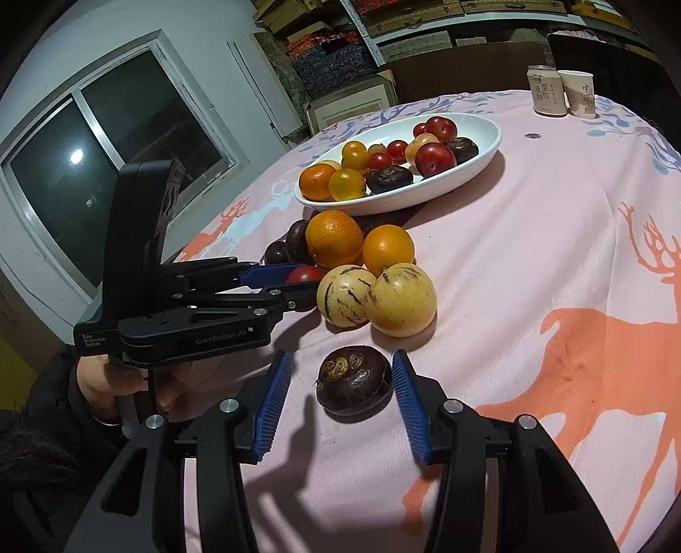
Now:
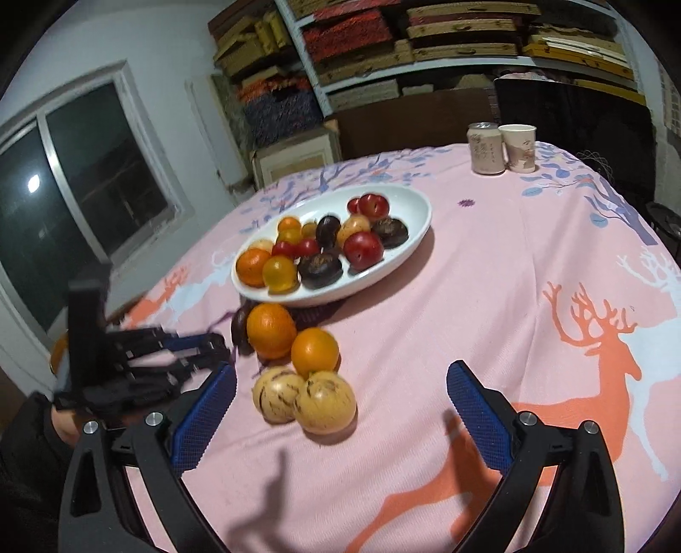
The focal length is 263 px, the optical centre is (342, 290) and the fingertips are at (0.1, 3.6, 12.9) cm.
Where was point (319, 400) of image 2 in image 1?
[399, 286]
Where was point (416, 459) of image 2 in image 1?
[510, 362]
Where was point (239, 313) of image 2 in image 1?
[298, 225]
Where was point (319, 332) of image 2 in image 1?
[393, 228]
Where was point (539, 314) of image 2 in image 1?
[618, 228]
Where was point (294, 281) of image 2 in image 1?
[363, 192]
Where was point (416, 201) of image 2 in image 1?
[485, 124]
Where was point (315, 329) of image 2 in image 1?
[388, 226]
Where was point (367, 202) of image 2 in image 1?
[434, 124]
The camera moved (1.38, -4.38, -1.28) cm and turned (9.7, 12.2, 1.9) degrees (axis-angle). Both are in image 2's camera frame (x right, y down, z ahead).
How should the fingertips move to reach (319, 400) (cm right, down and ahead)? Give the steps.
In image 1: (399, 286)
Lens distortion: too large to triangulate
Depth by eye ≈ 14.1 cm
Right of the camera ≈ -1.3 cm
Down from the camera ≈ 6.3 cm
From the fingertips = (right, down, depth) - fingertips = (-1.3, 6.3, 14.1) - (0.1, 3.6, 12.9) = (-1.4, 2.7, 1.2) cm
Would closing now pinch that exact spot? no
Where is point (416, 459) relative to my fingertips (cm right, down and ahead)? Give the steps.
In image 1: (510, 362)
Lens distortion: too large to triangulate
Depth by eye ≈ 11.9 cm
Right of the camera ≈ 4.1 cm
Down from the camera ≈ 9.4 cm
From the fingertips = (right, down, depth) - fingertips = (4.1, 9.4, 11.9) - (0.1, 3.6, 12.9) = (4.0, 5.8, -1.0) cm
Would closing now pinch that exact spot? no
